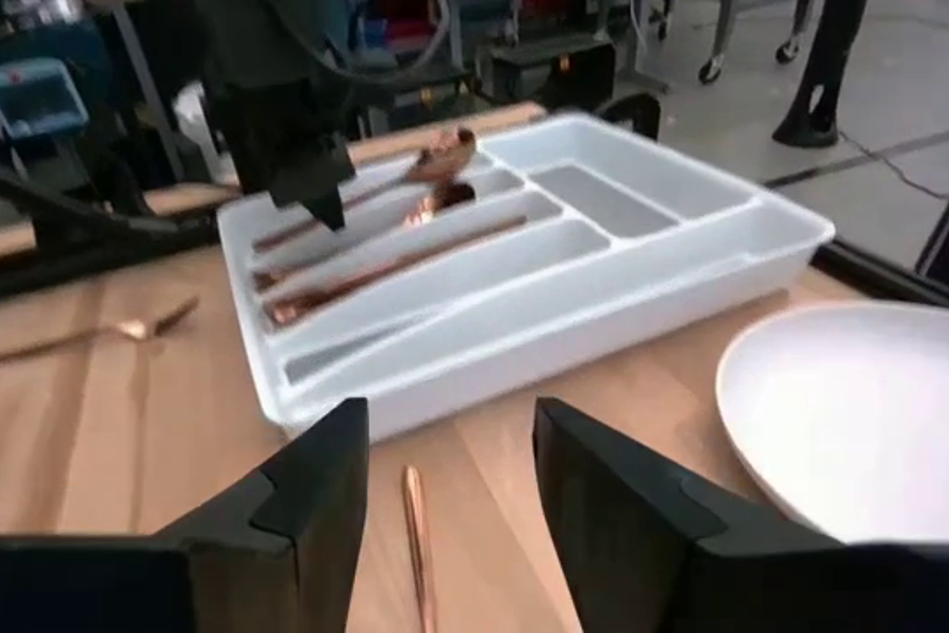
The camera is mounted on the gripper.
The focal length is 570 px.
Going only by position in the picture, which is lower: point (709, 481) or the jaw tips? Point (709, 481).
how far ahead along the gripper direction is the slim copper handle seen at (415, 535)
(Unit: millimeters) Roughly 133 millimeters.
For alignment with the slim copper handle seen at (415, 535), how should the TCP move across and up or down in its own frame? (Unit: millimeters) 3 millimeters to the left, 146 millimeters down.
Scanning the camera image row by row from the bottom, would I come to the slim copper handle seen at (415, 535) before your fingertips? Yes.
